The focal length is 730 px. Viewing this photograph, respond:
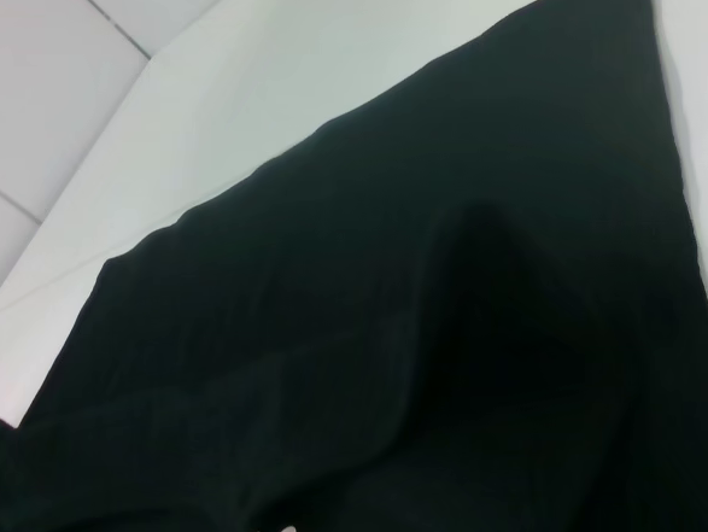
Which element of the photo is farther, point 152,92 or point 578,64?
point 152,92

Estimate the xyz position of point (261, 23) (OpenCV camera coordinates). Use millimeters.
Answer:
(-114, -297, 903)

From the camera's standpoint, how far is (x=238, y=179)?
61.8 centimetres

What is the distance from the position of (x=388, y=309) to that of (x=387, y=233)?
0.178 ft

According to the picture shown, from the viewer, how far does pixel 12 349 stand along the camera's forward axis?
75.4cm

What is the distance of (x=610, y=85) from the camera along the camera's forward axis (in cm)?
34.9

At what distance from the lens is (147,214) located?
734mm

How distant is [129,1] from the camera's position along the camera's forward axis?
116.8 centimetres

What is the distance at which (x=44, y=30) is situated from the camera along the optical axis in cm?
111.0

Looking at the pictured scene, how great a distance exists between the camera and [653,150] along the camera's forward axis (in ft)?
0.997

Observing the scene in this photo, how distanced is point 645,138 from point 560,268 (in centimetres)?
7.2

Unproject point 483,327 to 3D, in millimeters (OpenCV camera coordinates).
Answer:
(53, 25, 298)

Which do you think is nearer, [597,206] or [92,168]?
[597,206]

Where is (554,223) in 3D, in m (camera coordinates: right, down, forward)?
(0.085, -0.018, 0.311)

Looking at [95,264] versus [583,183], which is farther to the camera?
[95,264]

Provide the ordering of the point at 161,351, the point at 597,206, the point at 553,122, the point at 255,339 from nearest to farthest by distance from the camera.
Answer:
the point at 597,206 < the point at 553,122 < the point at 255,339 < the point at 161,351

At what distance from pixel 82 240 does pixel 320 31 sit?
0.359m

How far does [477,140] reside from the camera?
1.293 feet

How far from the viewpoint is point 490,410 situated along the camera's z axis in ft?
0.898

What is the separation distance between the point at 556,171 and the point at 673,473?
0.156m

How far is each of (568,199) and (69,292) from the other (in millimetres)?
575

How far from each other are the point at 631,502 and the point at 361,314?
173 mm

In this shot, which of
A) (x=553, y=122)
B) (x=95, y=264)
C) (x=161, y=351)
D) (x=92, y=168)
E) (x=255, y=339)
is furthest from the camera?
(x=92, y=168)
